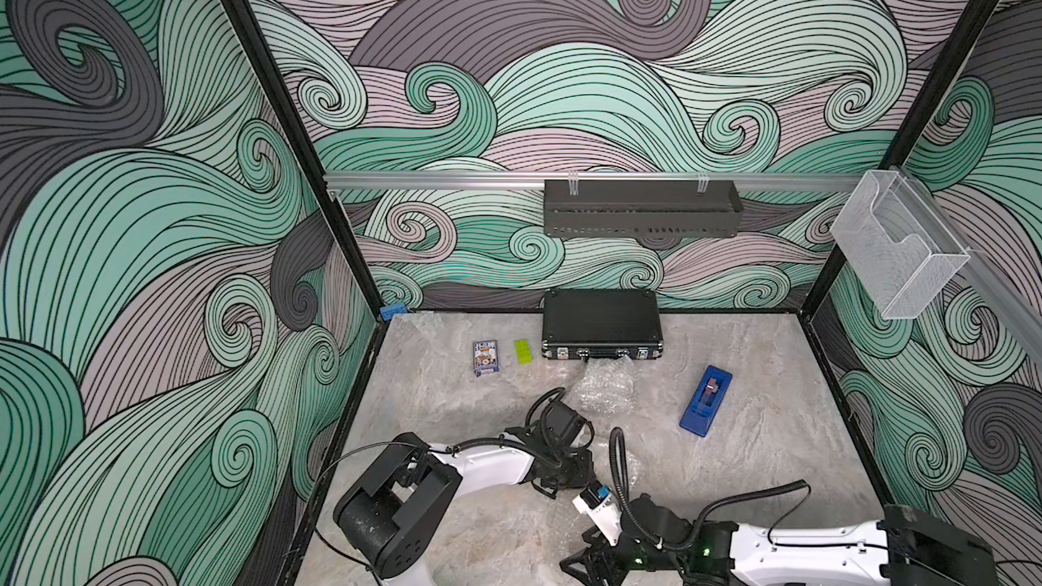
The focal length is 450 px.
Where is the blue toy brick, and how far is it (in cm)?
(387, 312), 124.6 cm
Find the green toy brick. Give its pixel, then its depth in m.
(524, 350), 1.139 m
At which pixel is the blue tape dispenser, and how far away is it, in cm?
(711, 392), 99.8 cm
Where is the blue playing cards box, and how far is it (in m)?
(485, 353), 1.120 m
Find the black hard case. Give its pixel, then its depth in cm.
(587, 324), 114.6 cm
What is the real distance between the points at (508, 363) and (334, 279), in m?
0.453
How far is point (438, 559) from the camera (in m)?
0.830
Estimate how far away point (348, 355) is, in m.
1.127
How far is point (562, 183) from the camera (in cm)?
94.4
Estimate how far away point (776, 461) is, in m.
0.953
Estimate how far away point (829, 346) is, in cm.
119.1
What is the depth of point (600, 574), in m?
0.675
